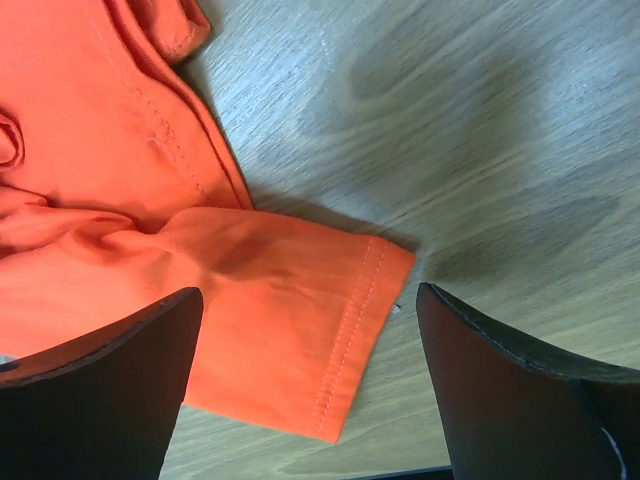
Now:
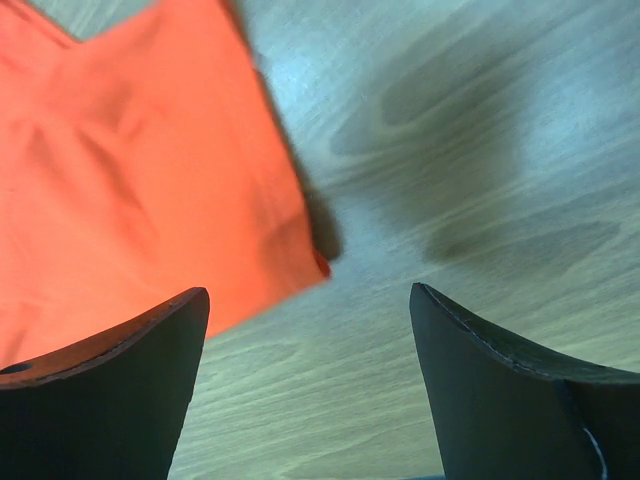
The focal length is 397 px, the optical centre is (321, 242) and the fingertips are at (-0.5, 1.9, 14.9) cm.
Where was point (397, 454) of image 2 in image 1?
[393, 447]
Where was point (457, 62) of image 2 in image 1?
[431, 23]
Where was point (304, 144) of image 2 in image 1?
[270, 127]
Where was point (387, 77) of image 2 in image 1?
[354, 44]
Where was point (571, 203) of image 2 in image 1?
[566, 177]
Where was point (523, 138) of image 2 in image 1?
[512, 105]
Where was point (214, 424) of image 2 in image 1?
[207, 423]
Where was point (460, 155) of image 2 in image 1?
[442, 128]
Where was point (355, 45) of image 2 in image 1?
[316, 11]
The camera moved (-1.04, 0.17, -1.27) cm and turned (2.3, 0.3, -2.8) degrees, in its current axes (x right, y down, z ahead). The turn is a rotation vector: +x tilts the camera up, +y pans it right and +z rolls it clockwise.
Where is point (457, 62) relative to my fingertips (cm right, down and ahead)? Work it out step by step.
In image 1: (431, 23)
Lens distortion: small
Corrected for the turn = (431, 23) rotated by (-2.3, -0.3, 2.8) degrees = (436, 49)
Shift in x = 436 - 457 = -21 px
Pixels from centre = 436 - 321 = 115 px
Depth = (focal length * move right - pixels from centre * move ahead) / shift = (397 * (-1.04) - 115 * (-1.27)) / (-21) = (-412.88 - (-146.05)) / (-21) = -266.83 / (-21) = 12.7 cm
Right of the camera = (x - centre x) * depth / focal length = (457 - 321) * 12.7 / 397 = 4.4 cm
Down from the camera = (y - centre y) * depth / focal length = (62 - 242) * 12.7 / 397 = -5.8 cm
From the fingertips = (right, down, depth) - fingertips = (4.4, -5.8, 12.7) - (-0.5, 1.9, 14.9) = (4.9, -7.7, -2.2) cm
Would closing now pinch that exact spot? no
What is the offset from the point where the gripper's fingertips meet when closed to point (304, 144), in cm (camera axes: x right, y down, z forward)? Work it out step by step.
In image 1: (270, 127)
Lens distortion: small
Corrected for the turn = (270, 127) rotated by (-2.3, -0.3, 2.8) degrees = (274, 142)
Shift in x = 274 - 304 = -30 px
Pixels from centre = 274 - 321 = -47 px
Depth = (focal length * move right - pixels from centre * move ahead) / shift = (397 * (-1.04) - (-47) * (-1.27)) / (-30) = (-412.88 - 59.69) / (-30) = -472.57 / (-30) = 15.8 cm
Right of the camera = (x - centre x) * depth / focal length = (304 - 321) * 15.8 / 397 = -0.7 cm
Down from the camera = (y - centre y) * depth / focal length = (144 - 242) * 15.8 / 397 = -3.9 cm
From the fingertips = (right, down, depth) - fingertips = (-0.7, -3.9, 15.8) - (-0.5, 1.9, 14.9) = (-0.2, -5.8, 0.9) cm
Would closing now pinch that exact spot? no
